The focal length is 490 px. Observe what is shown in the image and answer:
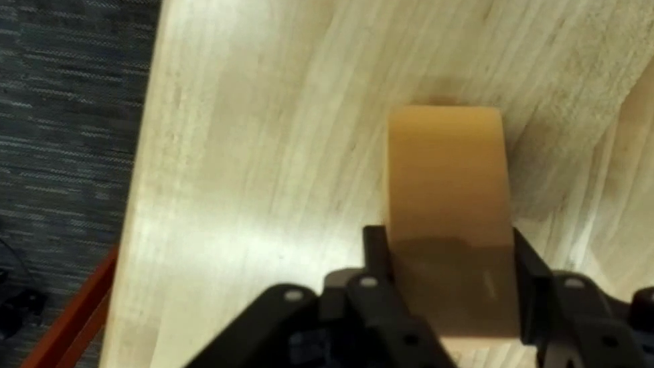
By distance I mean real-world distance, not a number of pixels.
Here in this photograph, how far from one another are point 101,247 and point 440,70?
137.8 cm

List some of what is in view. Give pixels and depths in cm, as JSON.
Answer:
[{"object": "triangular block", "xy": [448, 172], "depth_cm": 15.1}]

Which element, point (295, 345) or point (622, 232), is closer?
point (295, 345)

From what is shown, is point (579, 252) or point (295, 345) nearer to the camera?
point (295, 345)

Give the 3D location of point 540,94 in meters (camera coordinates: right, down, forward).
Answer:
(0.074, -0.031, 0.167)

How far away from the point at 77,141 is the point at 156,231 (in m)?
1.148

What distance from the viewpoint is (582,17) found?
15.6 centimetres

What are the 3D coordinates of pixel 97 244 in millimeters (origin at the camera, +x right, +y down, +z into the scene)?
(-619, 165, 1360)

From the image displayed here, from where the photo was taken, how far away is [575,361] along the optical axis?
0.092 meters

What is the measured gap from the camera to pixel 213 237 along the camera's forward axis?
0.206 m

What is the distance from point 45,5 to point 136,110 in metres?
0.267

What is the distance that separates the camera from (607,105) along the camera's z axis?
16.6cm

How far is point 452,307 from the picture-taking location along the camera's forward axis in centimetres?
13.9

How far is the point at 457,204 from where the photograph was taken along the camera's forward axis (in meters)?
0.148

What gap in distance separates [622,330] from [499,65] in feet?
0.325

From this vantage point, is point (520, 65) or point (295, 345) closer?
point (295, 345)

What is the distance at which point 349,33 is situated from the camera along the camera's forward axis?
167 millimetres

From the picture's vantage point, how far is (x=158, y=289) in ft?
0.724
